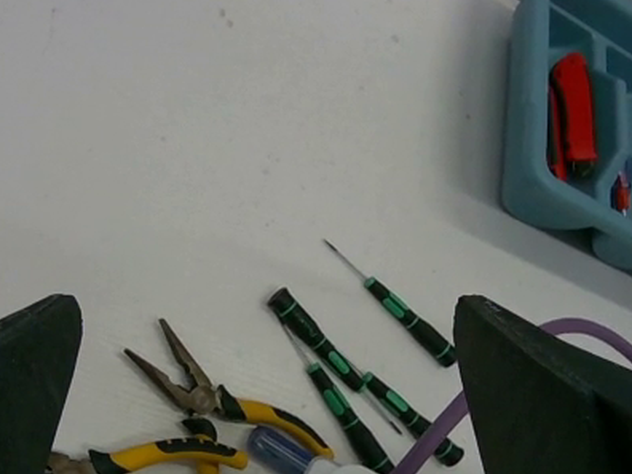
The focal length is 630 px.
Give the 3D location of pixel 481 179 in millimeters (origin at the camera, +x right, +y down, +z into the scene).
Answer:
(160, -56, 612)

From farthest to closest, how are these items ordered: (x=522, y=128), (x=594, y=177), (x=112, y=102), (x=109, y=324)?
(x=594, y=177) > (x=522, y=128) > (x=112, y=102) > (x=109, y=324)

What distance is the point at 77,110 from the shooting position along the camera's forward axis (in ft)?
1.423

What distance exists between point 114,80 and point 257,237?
157mm

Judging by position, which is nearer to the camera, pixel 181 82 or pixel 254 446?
pixel 254 446

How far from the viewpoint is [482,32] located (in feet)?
2.271

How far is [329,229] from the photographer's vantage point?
0.506m

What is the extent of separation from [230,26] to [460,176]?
25.3cm

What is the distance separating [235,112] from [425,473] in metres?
0.317

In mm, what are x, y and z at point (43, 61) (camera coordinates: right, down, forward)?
(-193, -125, 433)

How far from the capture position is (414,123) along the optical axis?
1.942 feet

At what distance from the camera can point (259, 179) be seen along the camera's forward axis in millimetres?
489

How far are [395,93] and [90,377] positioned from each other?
0.375 metres

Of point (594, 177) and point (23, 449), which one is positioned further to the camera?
point (594, 177)

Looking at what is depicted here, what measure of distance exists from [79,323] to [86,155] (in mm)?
304

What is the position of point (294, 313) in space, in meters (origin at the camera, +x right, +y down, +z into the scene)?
(-0.016, 0.055, 0.450)

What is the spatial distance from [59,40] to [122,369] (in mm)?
241

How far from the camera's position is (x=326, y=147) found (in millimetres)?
531

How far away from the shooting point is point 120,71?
0.461 m

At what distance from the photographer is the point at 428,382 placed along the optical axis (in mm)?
504

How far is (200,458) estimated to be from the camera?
37.7cm

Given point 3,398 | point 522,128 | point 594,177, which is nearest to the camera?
point 3,398

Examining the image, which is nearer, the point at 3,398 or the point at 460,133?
the point at 3,398
